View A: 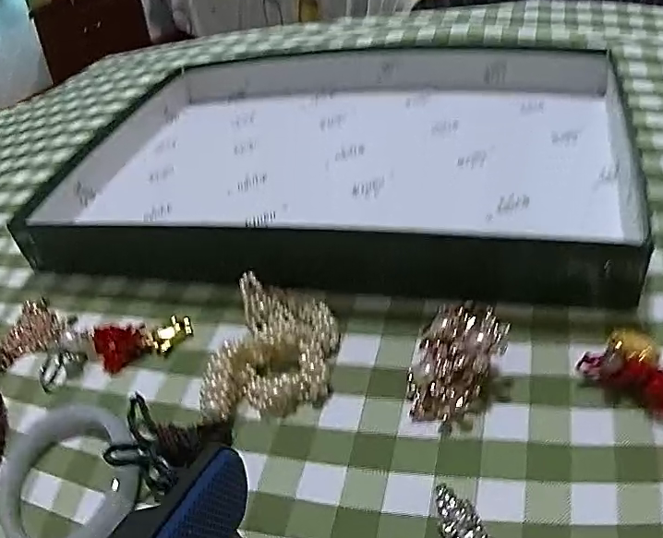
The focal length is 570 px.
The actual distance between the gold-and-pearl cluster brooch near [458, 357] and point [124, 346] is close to 5.7 inches.
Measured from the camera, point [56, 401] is 9.1 inches away.
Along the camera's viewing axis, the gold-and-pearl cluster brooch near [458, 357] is 7.3 inches out.
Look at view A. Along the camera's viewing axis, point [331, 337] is 8.6 inches out.
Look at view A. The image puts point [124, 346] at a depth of 9.3 inches.
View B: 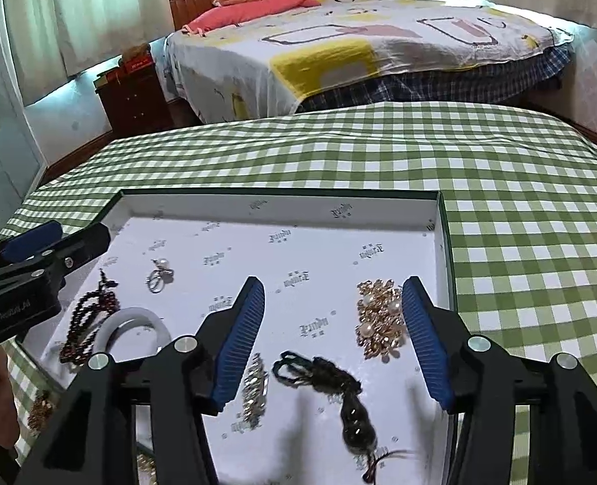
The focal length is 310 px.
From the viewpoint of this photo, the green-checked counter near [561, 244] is 7.4 inches away.
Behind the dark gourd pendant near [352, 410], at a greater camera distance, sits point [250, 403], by 0.9 inches.
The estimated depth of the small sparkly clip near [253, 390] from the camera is 6.6 inches.
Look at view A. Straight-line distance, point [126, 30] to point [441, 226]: 87.6 inches.
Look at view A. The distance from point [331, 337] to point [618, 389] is 4.2 inches.
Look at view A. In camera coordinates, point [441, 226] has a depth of 10.3 inches.
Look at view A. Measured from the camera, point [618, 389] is 6.9 inches away.
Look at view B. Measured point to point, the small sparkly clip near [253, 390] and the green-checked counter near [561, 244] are 10.0 inches apart.
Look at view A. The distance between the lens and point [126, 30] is 81.2 inches.
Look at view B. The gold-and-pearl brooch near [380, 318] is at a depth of 7.2 inches.
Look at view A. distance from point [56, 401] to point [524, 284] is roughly 8.2 inches
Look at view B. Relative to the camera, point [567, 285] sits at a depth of 6.5 inches.
